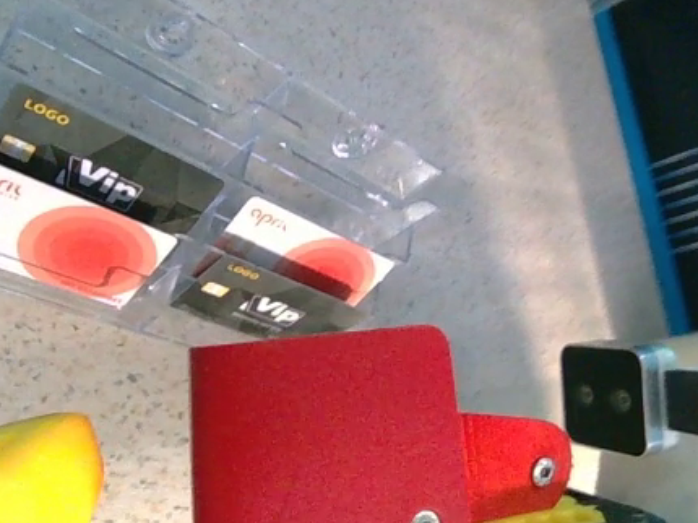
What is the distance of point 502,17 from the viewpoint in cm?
60.8

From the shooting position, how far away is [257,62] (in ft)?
0.882

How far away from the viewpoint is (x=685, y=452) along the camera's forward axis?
0.231m

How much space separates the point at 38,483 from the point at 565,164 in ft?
1.975

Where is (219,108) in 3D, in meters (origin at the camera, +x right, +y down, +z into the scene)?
(-0.056, -0.068, 0.280)

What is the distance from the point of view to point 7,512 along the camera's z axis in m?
0.080

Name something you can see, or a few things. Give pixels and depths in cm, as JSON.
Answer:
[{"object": "card holder", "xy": [312, 463], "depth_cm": 16.4}]

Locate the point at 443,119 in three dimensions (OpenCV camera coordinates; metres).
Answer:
(0.077, -0.116, 0.504)

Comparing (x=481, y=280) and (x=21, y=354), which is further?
(x=481, y=280)

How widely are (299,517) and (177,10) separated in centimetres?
19.4

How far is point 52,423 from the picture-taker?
0.294 ft

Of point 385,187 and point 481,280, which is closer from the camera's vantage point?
point 385,187

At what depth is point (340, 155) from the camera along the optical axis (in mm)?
309

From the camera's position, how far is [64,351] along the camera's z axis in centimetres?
28.8

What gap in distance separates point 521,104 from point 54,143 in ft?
1.482

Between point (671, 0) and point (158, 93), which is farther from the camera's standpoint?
point (671, 0)

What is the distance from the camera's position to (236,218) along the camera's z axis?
0.289 metres

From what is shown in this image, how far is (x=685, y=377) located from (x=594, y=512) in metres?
0.062
